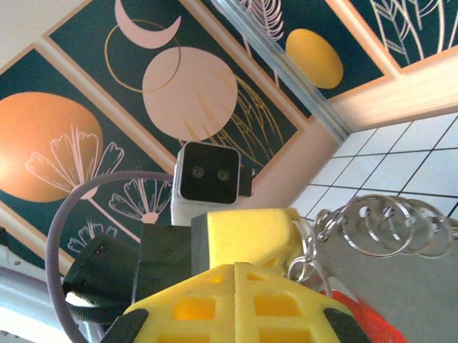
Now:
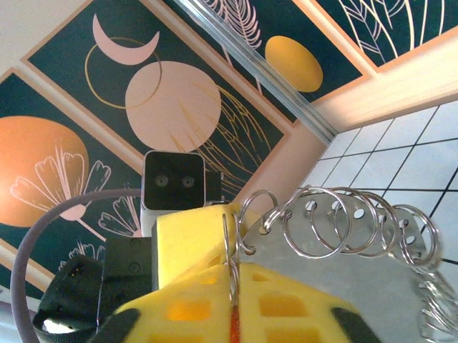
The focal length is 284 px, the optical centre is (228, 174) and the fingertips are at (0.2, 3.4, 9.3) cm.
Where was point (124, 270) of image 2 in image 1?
[160, 256]
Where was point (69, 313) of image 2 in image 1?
[92, 289]
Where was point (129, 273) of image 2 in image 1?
[165, 259]
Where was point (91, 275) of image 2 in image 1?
[114, 254]
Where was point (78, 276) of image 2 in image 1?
[102, 254]
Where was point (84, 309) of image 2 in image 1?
[107, 286]
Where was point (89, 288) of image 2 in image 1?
[112, 267]
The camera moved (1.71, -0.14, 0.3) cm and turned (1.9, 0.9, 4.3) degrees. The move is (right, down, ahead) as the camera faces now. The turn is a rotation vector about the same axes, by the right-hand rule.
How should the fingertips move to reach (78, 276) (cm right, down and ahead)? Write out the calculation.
Same point in image 1: (102, 254)
Lens distortion: small
Without the rotation = (102, 254) rotated by (-1.9, -0.9, -4.3) degrees = (102, 274)
Shift in x = 102 - 78 = 24 px
Pixels from centre = 102 - 228 = -126 px
Depth = (focal length * move right - pixels from centre * move ahead) / shift = (284 * 1.71 - (-126) * 0.3) / 24 = (485.64 - (-37.8)) / 24 = 523.44 / 24 = 21.8 cm
Right of the camera ~ -11.7 cm
Down from the camera ~ 7.9 cm
From the fingertips = (right, down, depth) - fingertips = (-11.7, 7.9, 21.8) - (0.2, 3.4, 9.3) = (-11.9, 4.5, 12.5) cm
Would the fingertips close on that exact spot? no
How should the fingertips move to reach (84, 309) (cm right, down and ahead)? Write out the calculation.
Same point in image 1: (107, 286)
Lens distortion: small
Without the rotation = (107, 286) rotated by (-1.9, -0.9, -4.3) degrees = (109, 307)
Shift in x = 109 - 84 = 25 px
Pixels from centre = 109 - 228 = -119 px
Depth = (focal length * move right - pixels from centre * move ahead) / shift = (284 * 1.71 - (-119) * 0.3) / 25 = (485.64 - (-35.7)) / 25 = 521.34 / 25 = 20.9 cm
Right of the camera ~ -10.7 cm
Down from the camera ~ 10.1 cm
From the fingertips = (right, down, depth) - fingertips = (-10.7, 10.1, 20.9) - (0.2, 3.4, 9.3) = (-10.9, 6.7, 11.6) cm
Would the fingertips close on that exact spot? no
